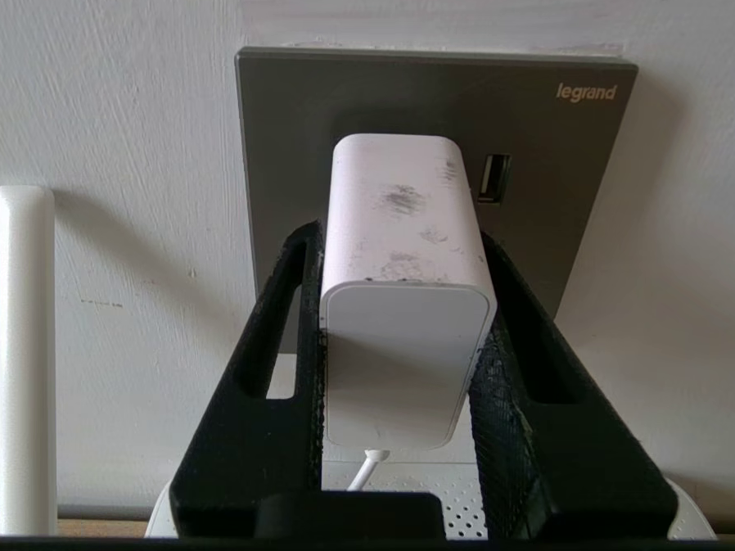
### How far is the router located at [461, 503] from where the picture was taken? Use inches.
Estimated at 7.9in.

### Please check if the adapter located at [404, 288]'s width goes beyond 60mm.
No.

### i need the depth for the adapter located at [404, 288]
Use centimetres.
Approximately 9.0cm.

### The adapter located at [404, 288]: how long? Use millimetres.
72mm end to end.

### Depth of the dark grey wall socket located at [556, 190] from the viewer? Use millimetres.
The camera is 131mm from the dark grey wall socket located at [556, 190].

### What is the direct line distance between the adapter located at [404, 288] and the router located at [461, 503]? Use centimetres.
It comes to 14.6cm.

